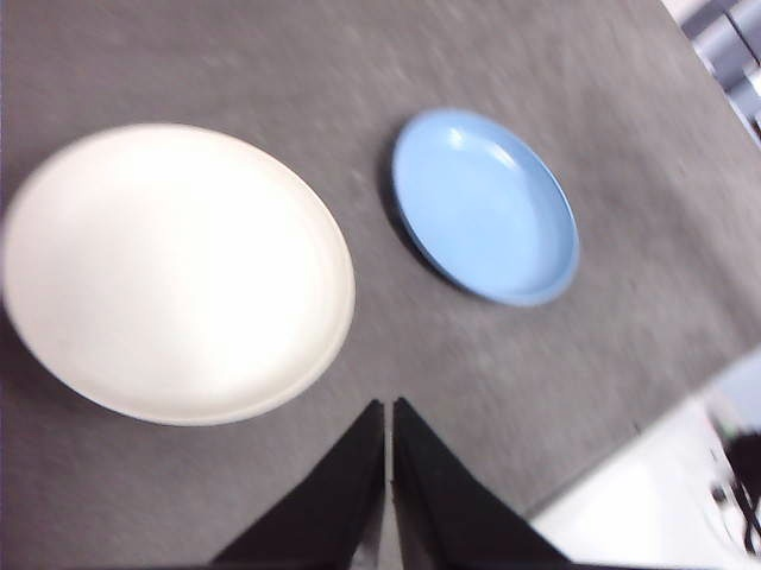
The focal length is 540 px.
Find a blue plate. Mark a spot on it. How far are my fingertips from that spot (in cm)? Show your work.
Where the fingertips would meet: pixel (393, 415), depth ≈ 12.3 cm
Blue plate: pixel (486, 206), depth ≈ 51.7 cm
Ahead = object depth − fingertip depth = 51.7 − 12.3 = 39.4 cm
Right of the fingertips ≈ 9.3 cm
Down from the fingertips ≈ -10.6 cm
Distance = √(ahead² + right² + down²) = √(39.4² + 9.3² + (-10.6)²) = 41.8 cm
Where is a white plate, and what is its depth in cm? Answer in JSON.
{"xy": [176, 273], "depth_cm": 34.5}
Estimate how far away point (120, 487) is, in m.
0.287
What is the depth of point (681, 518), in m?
0.469
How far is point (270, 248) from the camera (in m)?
0.384
